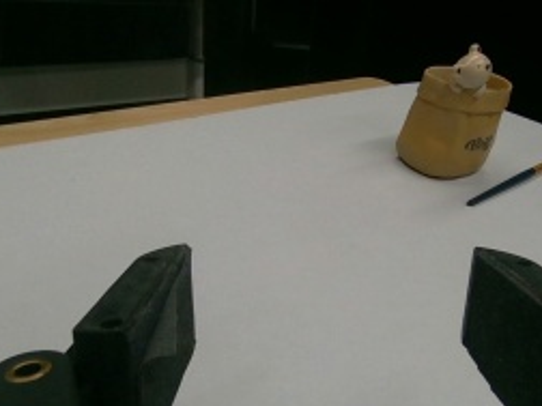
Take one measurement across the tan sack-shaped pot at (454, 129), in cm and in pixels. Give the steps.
True size ~ 7.5 cm
Opposite edges: (414, 102), (495, 135)
Apparent size = sqrt((495 - 414)**2 + (135 - 102)**2) = 87 px
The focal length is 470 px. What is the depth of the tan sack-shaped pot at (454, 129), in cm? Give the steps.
Depth = focal length * true size / apparent size = 470 * 7.5 / 87 = 40.5 cm
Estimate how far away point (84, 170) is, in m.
0.346
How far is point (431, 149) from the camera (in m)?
0.389
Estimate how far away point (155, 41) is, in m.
1.565
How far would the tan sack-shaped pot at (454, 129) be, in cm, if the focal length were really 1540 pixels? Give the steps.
Depth = focal length * true size / apparent size = 1540 * 7.5 / 87 = 132.8 cm
